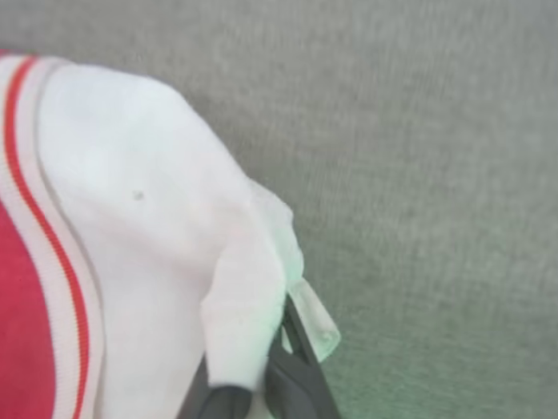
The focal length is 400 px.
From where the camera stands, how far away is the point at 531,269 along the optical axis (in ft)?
0.465

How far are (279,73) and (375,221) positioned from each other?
7.0cm

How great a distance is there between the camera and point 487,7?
0.174 meters

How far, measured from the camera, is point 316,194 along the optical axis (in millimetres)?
147

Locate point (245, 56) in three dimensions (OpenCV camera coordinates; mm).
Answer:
(-14, -62, 165)

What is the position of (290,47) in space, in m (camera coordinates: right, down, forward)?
(0.004, -0.066, 0.166)

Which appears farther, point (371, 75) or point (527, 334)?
point (371, 75)

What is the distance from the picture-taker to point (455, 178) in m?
0.150

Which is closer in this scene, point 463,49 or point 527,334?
point 527,334

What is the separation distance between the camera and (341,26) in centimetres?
17.0

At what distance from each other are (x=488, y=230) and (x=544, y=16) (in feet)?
0.326

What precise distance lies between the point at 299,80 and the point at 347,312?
0.300 feet

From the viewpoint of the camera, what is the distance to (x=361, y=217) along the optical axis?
14.5cm

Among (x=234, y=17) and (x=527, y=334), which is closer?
(x=527, y=334)

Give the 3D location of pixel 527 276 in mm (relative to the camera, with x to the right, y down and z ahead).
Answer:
(86, 23, 141)

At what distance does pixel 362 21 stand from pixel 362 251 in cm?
9.7

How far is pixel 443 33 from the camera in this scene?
0.556 ft

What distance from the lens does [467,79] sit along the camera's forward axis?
16.3cm

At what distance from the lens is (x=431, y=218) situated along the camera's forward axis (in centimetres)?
14.6

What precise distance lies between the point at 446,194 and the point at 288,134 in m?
0.062

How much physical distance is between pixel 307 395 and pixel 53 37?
0.179 meters
